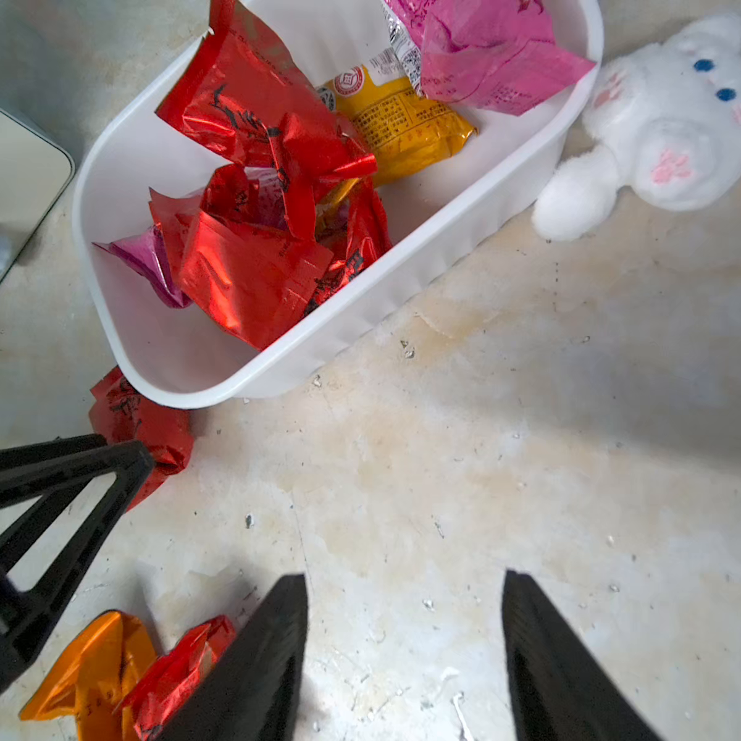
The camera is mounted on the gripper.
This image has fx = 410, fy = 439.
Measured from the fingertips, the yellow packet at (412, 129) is 18.5 centimeters away.
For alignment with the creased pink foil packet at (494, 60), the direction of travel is right.
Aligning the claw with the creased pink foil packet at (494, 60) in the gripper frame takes 3.6 centimeters right and 11.1 centimeters up.
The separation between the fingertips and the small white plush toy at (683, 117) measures 19.9 centimeters.
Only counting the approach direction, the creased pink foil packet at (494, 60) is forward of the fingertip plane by 10.9 centimeters.
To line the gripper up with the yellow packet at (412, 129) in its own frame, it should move 1.0 centimeters right and 9.2 centimeters up.
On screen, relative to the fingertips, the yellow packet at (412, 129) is higher.
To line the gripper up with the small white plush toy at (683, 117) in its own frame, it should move 11.8 centimeters right and 9.6 centimeters up.
